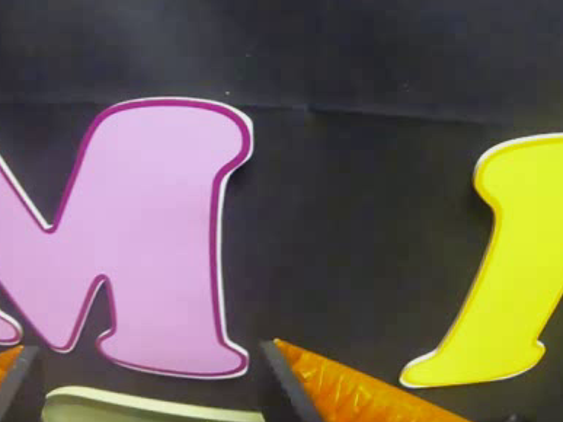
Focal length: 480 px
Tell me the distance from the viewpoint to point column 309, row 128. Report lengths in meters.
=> 0.322 meters
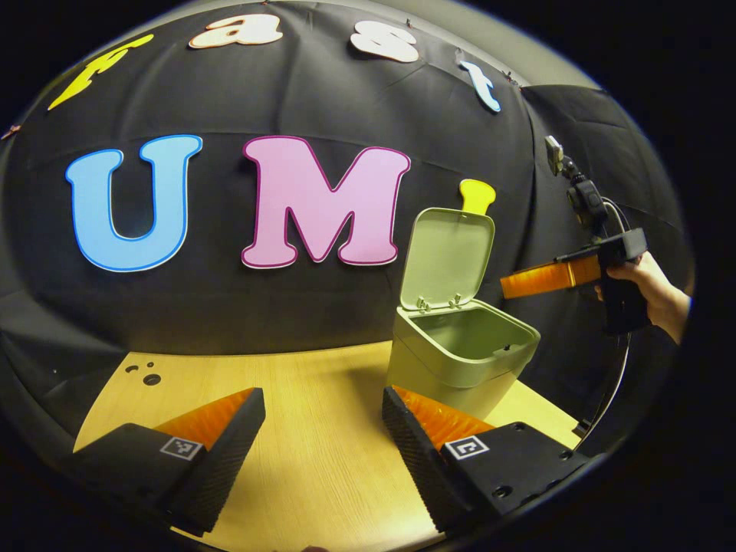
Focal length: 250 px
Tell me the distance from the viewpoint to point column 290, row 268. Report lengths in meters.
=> 0.483 meters
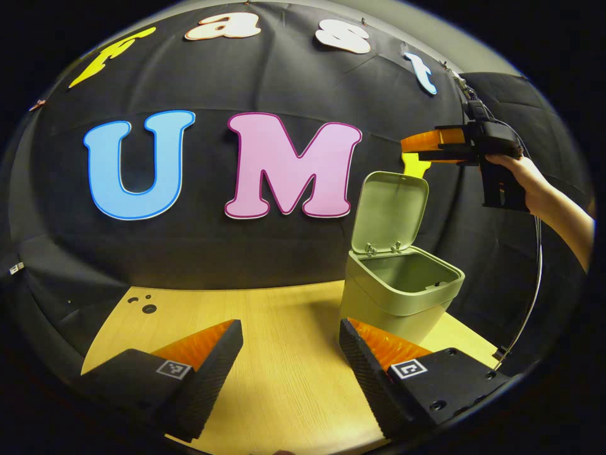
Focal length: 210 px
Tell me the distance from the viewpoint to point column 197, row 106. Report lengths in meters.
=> 0.331 meters
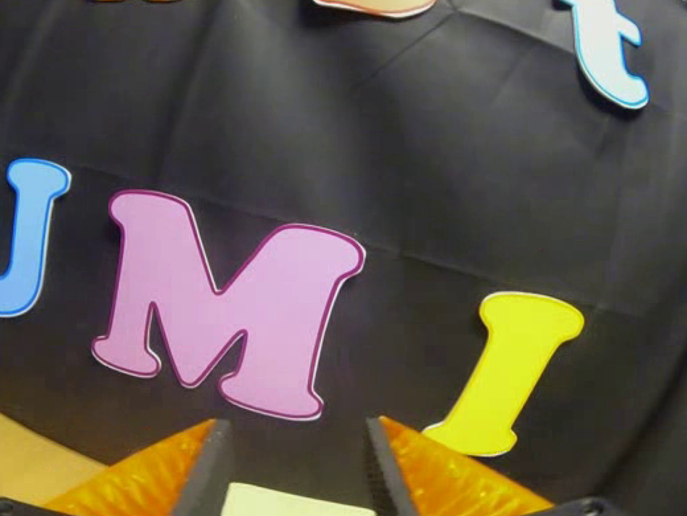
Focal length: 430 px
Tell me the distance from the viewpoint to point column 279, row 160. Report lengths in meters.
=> 0.516 meters
